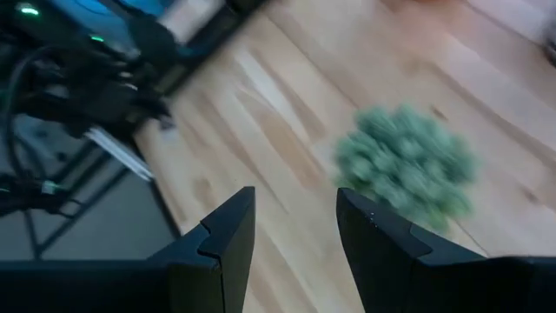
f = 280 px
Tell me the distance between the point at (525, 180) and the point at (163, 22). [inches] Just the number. 28.3
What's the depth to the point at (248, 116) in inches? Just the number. 20.0
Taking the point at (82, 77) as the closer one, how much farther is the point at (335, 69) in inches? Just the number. 5.4
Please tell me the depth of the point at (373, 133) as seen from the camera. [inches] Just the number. 12.2
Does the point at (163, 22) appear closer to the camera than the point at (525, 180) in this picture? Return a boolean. false
